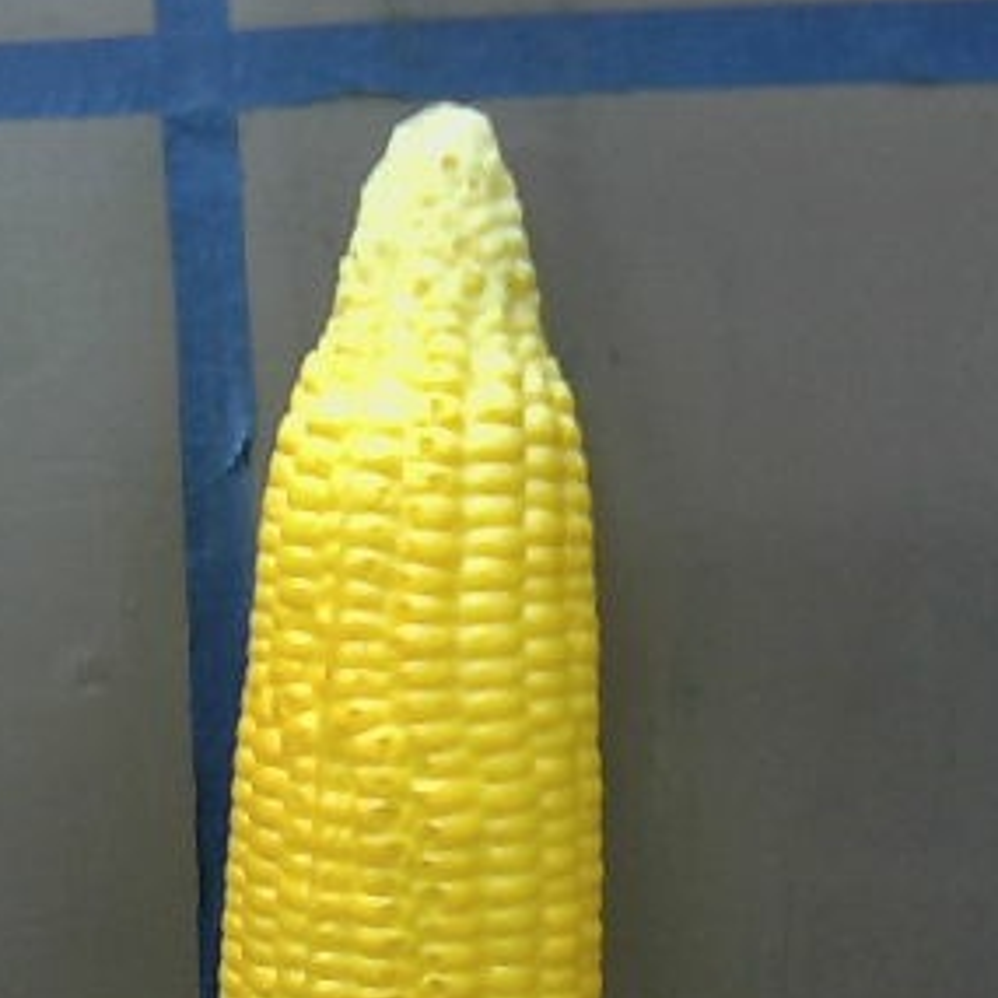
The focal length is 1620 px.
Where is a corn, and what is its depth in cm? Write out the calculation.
Position in the image: (407, 968)
Edges: (233, 807), (601, 818)
Apparent size = √((601 - 233)² + (818 - 807)²) = 368 px
True size ≈ 4.6 cm
Depth = focal length · true size / apparent size = 1620 · 4.6 / 368 = 20.2 cm
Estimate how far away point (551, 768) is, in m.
0.196
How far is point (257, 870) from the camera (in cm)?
20.4
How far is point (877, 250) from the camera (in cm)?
21.2
